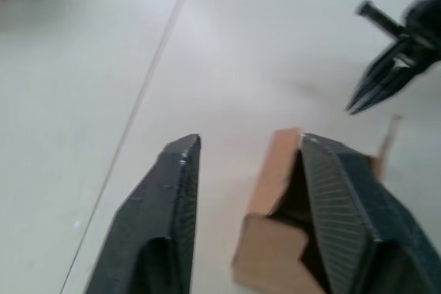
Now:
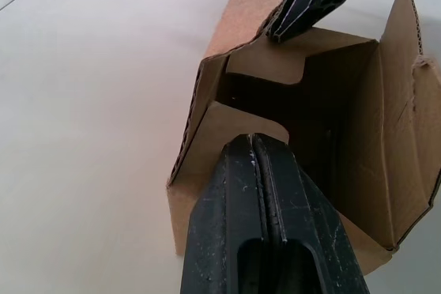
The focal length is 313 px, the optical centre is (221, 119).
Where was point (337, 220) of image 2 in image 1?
on the gripper
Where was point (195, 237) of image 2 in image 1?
on the gripper
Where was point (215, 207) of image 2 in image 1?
on the gripper
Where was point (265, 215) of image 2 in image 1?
on the gripper
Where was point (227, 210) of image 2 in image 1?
on the gripper
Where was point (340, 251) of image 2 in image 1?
on the gripper
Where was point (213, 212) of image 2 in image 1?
on the gripper
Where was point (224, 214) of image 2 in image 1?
on the gripper
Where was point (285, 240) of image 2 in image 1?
on the gripper
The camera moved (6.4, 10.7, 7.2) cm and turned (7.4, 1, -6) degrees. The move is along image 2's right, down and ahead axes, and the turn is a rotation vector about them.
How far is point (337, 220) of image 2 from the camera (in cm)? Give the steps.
In image 1: it moves with the camera, so can't triangulate
Depth by eye ≈ 6.3 cm
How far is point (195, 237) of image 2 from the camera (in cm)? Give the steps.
In image 1: it moves with the camera, so can't triangulate
Depth by eye ≈ 6.0 cm
